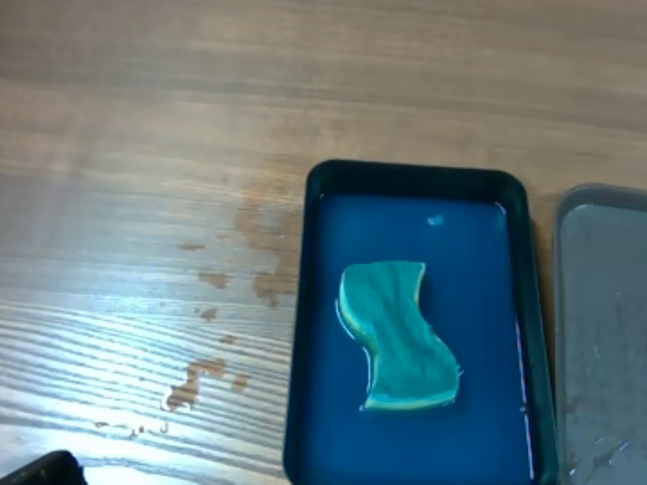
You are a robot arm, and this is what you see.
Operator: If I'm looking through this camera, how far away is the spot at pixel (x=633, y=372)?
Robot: 44.0 centimetres
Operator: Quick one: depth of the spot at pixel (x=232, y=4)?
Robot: 65.8 centimetres
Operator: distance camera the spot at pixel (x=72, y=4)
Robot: 65.6 centimetres
